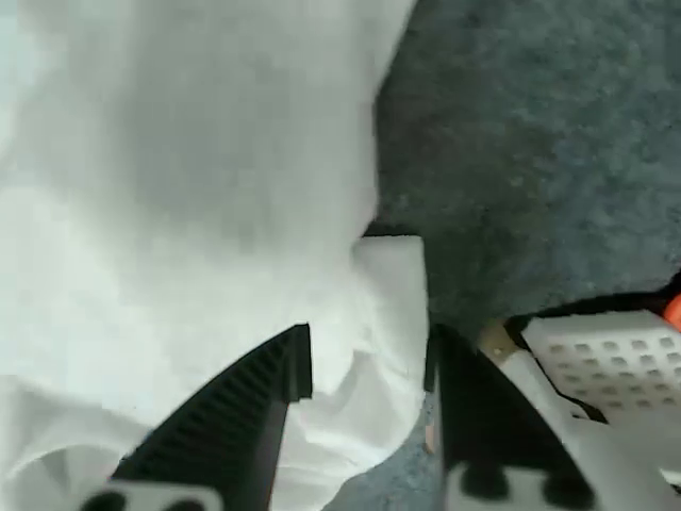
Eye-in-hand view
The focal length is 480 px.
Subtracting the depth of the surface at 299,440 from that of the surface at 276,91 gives -0.05 m.
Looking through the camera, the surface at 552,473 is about 0.08 m away.
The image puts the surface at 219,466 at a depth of 0.08 m.
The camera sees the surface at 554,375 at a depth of 0.20 m.
